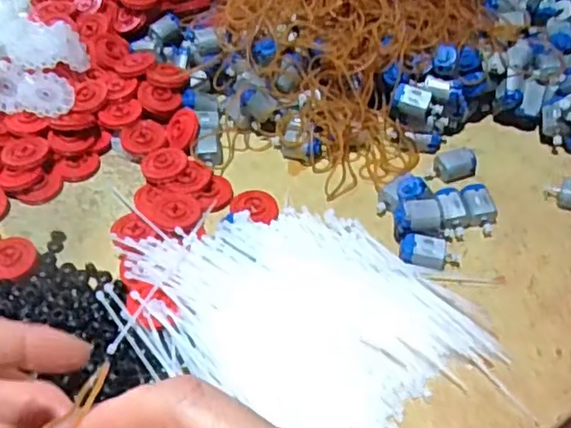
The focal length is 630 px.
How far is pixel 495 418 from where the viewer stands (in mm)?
342

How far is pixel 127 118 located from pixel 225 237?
137 millimetres

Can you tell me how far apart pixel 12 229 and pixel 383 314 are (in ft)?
0.810

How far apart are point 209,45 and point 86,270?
20.2 centimetres

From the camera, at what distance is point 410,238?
15.84 inches

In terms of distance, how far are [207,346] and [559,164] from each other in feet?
0.956

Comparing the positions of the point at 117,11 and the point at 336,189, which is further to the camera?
the point at 117,11

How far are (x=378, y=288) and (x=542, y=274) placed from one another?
0.352 ft

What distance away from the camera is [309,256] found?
0.393 m

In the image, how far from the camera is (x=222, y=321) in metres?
0.365

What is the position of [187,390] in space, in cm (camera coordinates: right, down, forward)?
(-3.2, 5.7, 20.3)

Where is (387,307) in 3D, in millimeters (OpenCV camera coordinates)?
(61, 56, 380)

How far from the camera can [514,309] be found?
1.272 ft

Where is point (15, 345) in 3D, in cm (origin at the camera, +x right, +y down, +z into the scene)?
(-10.1, 4.9, 23.3)

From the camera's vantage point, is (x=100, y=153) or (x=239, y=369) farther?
(x=100, y=153)

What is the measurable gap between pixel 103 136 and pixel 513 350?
0.315m

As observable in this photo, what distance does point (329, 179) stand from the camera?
0.454 metres

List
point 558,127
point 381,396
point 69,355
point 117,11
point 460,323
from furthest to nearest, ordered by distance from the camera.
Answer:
1. point 117,11
2. point 558,127
3. point 460,323
4. point 381,396
5. point 69,355

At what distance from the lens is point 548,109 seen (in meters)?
0.471

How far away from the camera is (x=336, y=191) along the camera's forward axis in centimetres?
44.6

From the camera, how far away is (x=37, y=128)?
17.80 inches

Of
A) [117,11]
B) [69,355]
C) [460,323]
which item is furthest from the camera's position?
[117,11]

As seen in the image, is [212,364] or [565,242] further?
[565,242]
